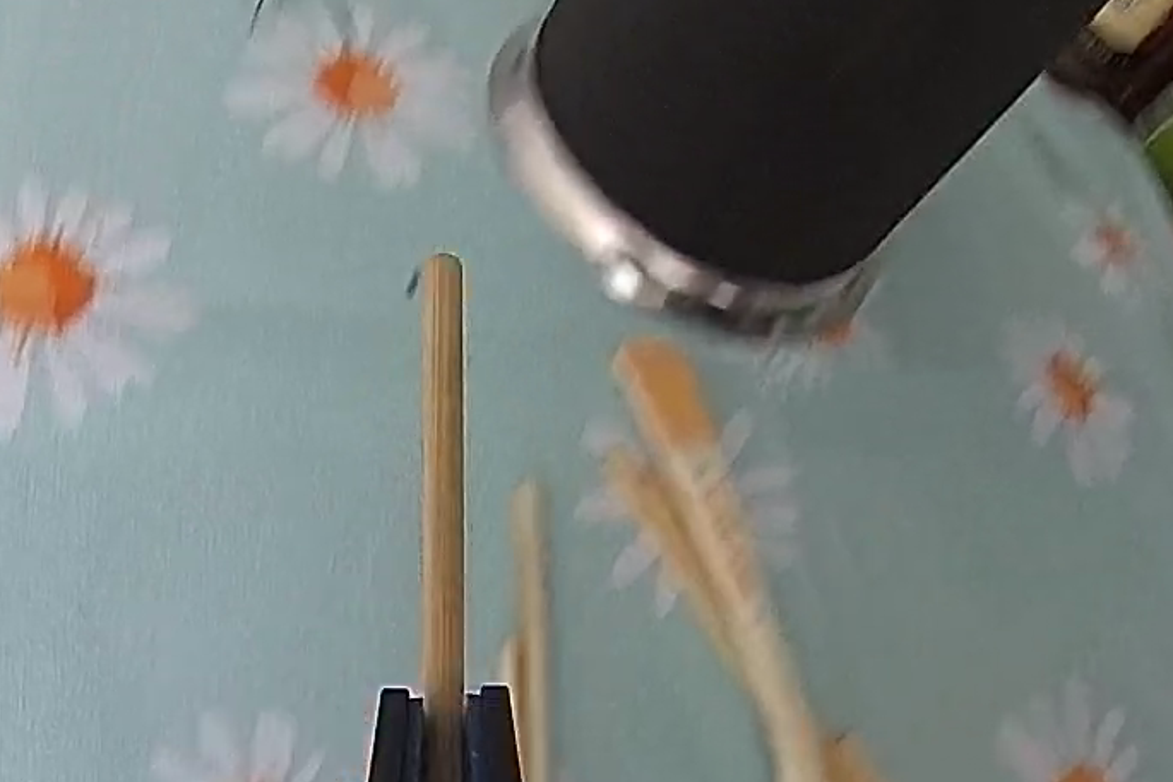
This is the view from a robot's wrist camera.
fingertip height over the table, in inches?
The drop is 2 inches.
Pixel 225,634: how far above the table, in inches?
It's 0 inches up.
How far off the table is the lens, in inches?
The camera is at 7 inches.
